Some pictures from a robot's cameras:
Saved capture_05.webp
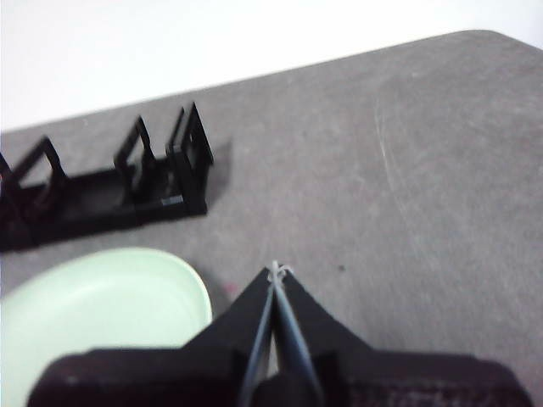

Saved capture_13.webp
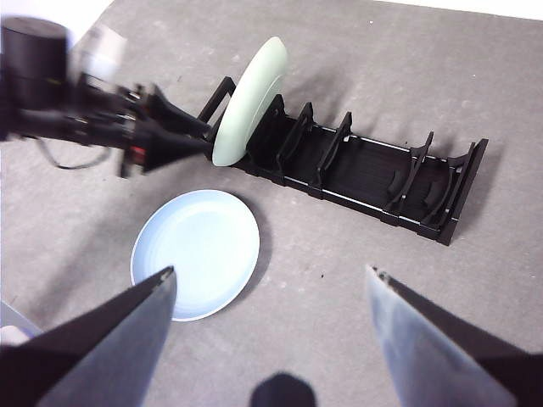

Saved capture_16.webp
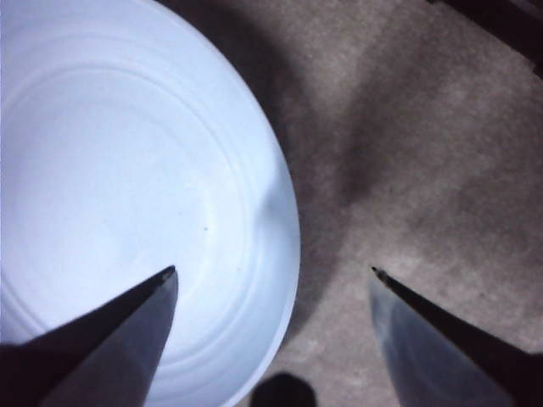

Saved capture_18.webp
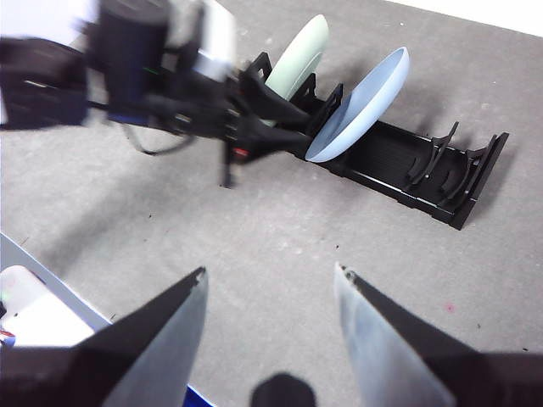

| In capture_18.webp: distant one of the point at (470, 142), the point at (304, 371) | The point at (470, 142). |
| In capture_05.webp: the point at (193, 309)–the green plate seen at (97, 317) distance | 81 millimetres. |
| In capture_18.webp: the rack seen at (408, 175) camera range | 567 millimetres. |
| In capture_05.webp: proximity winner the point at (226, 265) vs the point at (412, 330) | The point at (412, 330). |
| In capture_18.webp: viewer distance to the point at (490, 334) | 457 millimetres. |
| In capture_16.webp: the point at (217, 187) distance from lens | 167 millimetres. |
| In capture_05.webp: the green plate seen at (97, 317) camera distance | 307 millimetres. |
